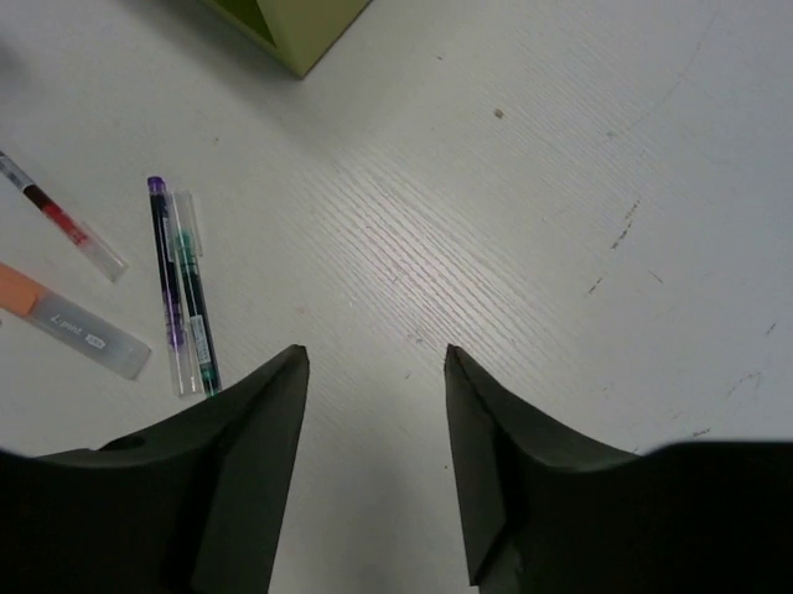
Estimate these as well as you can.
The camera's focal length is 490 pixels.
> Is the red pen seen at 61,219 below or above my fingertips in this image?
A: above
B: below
A
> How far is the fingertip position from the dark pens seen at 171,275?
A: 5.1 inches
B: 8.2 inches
B
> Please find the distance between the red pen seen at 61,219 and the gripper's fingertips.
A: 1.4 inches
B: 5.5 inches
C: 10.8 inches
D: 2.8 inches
C
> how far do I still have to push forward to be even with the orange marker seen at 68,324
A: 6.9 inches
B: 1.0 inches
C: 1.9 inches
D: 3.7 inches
D
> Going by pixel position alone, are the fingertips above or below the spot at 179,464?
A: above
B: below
A
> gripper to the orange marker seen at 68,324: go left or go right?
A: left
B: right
A
